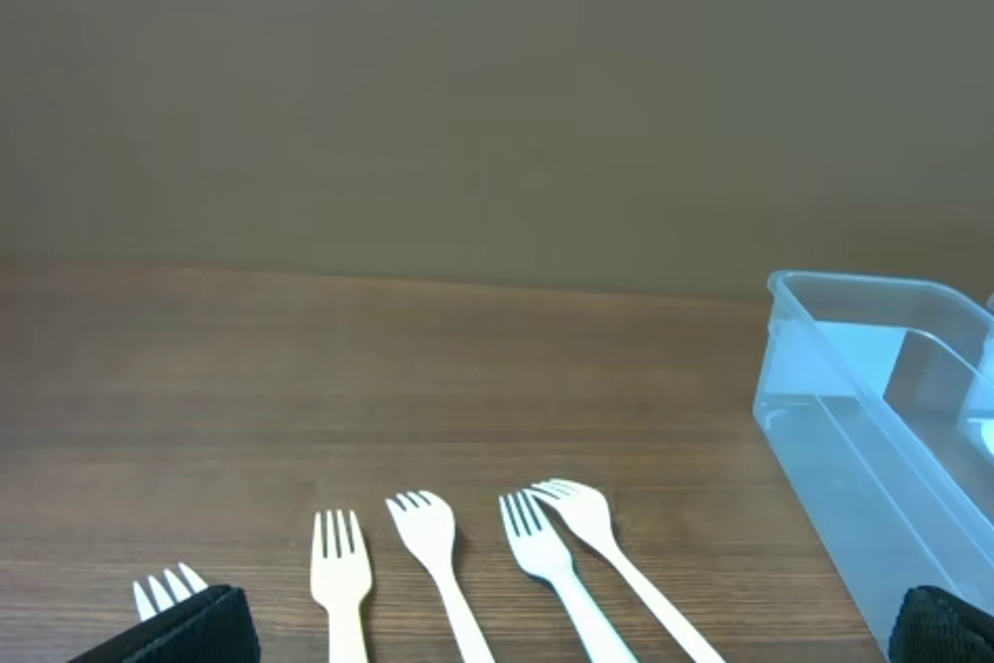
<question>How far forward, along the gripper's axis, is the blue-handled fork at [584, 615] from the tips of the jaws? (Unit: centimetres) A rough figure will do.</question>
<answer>approximately 16 centimetres</answer>
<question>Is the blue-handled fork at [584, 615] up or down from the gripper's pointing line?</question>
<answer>down</answer>
